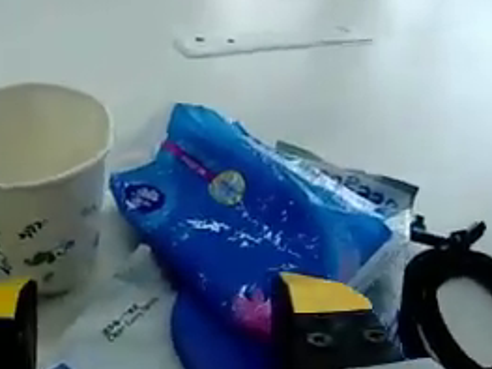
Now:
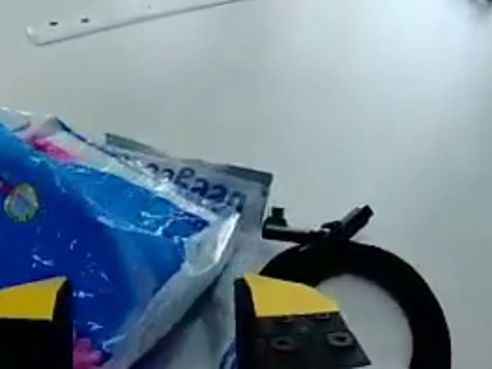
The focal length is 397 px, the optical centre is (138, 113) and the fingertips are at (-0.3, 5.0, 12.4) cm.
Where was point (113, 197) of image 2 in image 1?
[313, 190]
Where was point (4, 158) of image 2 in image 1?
[215, 147]
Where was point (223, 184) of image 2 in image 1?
[381, 192]
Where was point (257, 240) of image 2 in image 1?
[406, 240]
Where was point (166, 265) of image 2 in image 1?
[370, 249]
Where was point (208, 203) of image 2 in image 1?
[372, 205]
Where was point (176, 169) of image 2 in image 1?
[343, 176]
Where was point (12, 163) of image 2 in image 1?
[222, 153]
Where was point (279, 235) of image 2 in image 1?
[422, 237]
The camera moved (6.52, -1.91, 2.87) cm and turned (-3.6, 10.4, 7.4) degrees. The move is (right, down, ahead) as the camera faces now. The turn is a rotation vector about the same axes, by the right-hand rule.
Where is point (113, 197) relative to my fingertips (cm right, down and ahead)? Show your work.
In image 1: (313, 190)
Lens distortion: too large to triangulate
Estimated depth ~ 16.2 cm
Right of the camera = (x - centre x) * depth / focal length = (113 - 138) * 16.2 / 397 = -1.0 cm
Down from the camera = (y - centre y) * depth / focal length = (197 - 113) * 16.2 / 397 = 3.4 cm
Offset = (right, down, depth) - fingertips = (-1.0, 3.4, 16.2) - (-0.3, 5.0, 12.4) = (-0.7, -1.6, 3.8) cm
Would the fingertips close on that exact spot? no
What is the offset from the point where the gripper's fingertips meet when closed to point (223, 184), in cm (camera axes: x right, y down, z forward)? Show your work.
In image 1: (381, 192)
Lens distortion: too large to triangulate
Estimated depth ~ 19.2 cm
Right of the camera = (x - centre x) * depth / focal length = (223 - 138) * 19.2 / 397 = 4.1 cm
Down from the camera = (y - centre y) * depth / focal length = (184 - 113) * 19.2 / 397 = 3.4 cm
Offset = (right, down, depth) - fingertips = (4.1, 3.4, 19.2) - (-0.3, 5.0, 12.4) = (4.4, -1.6, 6.8) cm
Would the fingertips close on that exact spot? no
